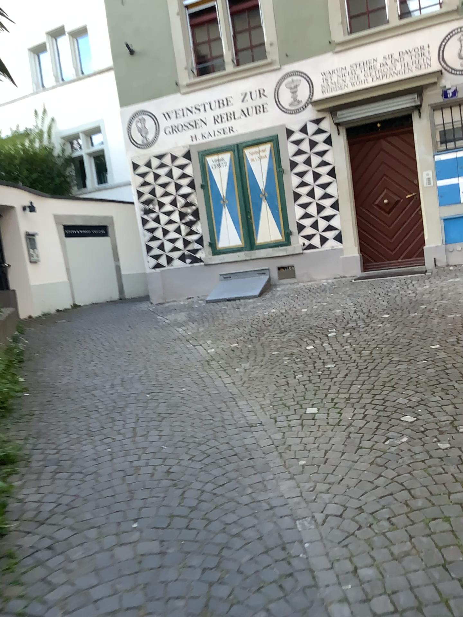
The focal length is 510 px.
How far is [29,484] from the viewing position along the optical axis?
265 cm

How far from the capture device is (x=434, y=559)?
1.83 m

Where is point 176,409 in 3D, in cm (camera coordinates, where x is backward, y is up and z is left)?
(-367, -77, 39)

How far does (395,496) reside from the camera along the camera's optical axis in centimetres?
224

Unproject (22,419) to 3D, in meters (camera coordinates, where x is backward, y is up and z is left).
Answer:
(-3.64, -0.83, 1.48)

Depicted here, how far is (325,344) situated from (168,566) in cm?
325

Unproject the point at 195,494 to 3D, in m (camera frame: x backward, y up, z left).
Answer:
(-2.46, -0.92, 0.17)

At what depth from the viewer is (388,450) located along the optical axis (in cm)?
265

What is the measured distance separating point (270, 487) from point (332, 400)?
1.14 meters

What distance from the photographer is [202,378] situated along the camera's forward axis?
4438 mm

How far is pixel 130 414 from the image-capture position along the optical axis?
362cm

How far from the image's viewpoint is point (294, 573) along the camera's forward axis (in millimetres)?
1865

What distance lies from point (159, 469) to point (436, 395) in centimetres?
177

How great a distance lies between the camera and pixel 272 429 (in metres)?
3.18

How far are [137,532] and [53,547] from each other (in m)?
0.34

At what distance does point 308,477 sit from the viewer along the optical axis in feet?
8.29
